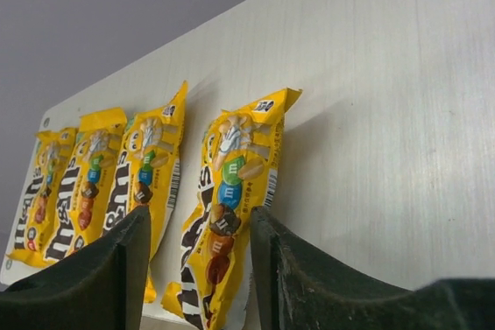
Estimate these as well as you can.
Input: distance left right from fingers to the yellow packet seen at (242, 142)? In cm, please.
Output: 1.8 to the right
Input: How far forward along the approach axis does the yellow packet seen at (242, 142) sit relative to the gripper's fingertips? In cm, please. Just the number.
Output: 2.9
